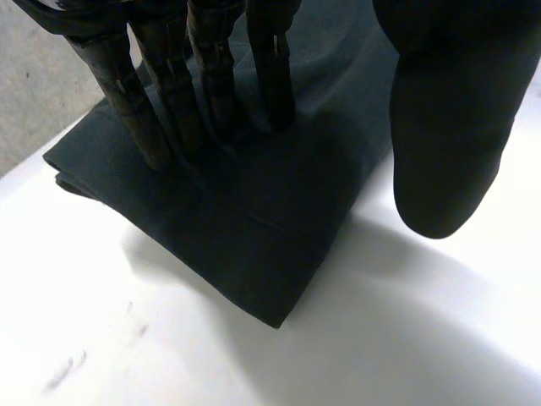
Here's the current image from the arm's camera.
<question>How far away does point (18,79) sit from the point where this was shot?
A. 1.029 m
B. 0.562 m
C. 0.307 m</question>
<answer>B</answer>
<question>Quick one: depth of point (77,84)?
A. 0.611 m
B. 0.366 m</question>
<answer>A</answer>
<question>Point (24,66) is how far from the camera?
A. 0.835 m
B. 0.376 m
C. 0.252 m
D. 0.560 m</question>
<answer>D</answer>
